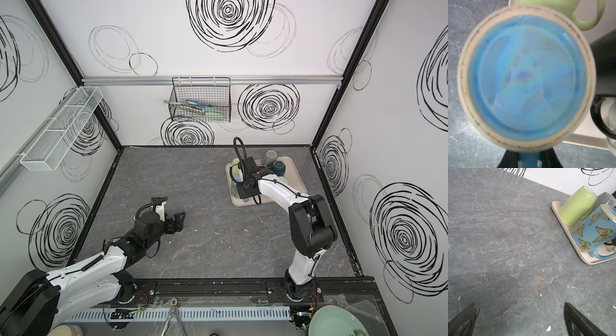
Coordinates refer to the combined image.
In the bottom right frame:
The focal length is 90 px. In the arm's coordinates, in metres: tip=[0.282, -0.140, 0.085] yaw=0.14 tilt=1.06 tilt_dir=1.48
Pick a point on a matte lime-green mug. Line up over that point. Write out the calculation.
Matte lime-green mug: at (576, 205)
Spot straight below the gripper: (502, 309)
Gap right in the picture ~ 0.202 m
Gap up in the picture ~ 0.279 m
Picture right, in the arm's axes = (cos(yaw), sin(yaw)) = (cos(0.14), sin(0.14)) = (0.990, 0.140)
Picture up, in the arm's axes = (-sin(yaw), cos(yaw)) = (-0.140, 0.990)
Move = gap right * picture right + gap up * picture up = 0.202 * (0.990, 0.140) + 0.279 * (-0.140, 0.990) = (0.161, 0.304) m
Target = tip + move = (0.282, -0.140) + (0.161, 0.304) = (0.443, 0.164) m
Length of the move = sqrt(0.161**2 + 0.304**2) = 0.344 m
Lined up to begin with (within 0.02 m)? 0.344 >= 0.02, so no
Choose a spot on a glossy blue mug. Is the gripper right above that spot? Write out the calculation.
Glossy blue mug: at (596, 232)
Spot straight below the gripper: (502, 309)
Gap right in the picture ~ 0.232 m
Gap up in the picture ~ 0.177 m
Picture right, in the arm's axes = (cos(yaw), sin(yaw)) = (cos(0.14), sin(0.14)) = (0.990, 0.140)
Picture up, in the arm's axes = (-sin(yaw), cos(yaw)) = (-0.140, 0.990)
Move = gap right * picture right + gap up * picture up = 0.232 * (0.990, 0.140) + 0.177 * (-0.140, 0.990) = (0.205, 0.208) m
Target = tip + move = (0.282, -0.140) + (0.205, 0.208) = (0.487, 0.068) m
Length of the move = sqrt(0.205**2 + 0.208**2) = 0.292 m
Lined up (within 0.02 m)? 0.292 >= 0.02, so no
